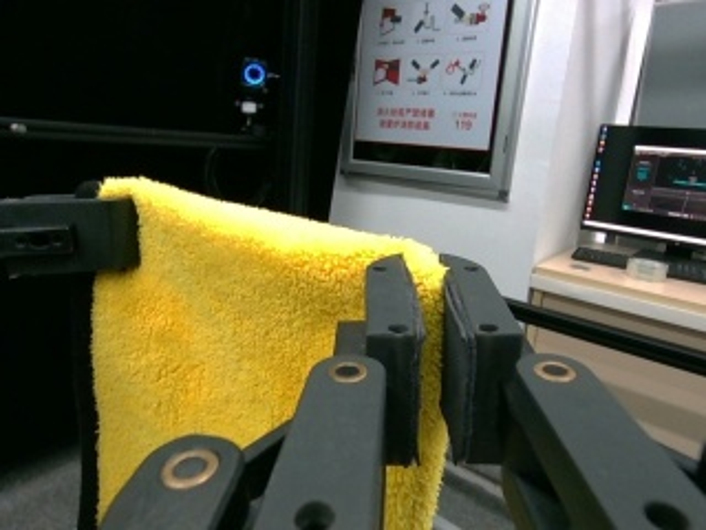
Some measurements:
Operator: Determine whether the surface at 685,177 is positioned farther from the camera than the surface at 345,274.
Robot: yes
Operator: Determine whether the surface at 490,191 is positioned farther from the camera than the surface at 435,323.
Robot: yes
Operator: Depth of the surface at 528,266 from the viewer? Use a full sentence.
Robot: The surface at 528,266 has a depth from the camera of 4.4 ft.
Operator: Estimate depth: the surface at 539,210. Use a full sentence.
Robot: In camera coordinates, the surface at 539,210 has a depth of 4.3 ft.
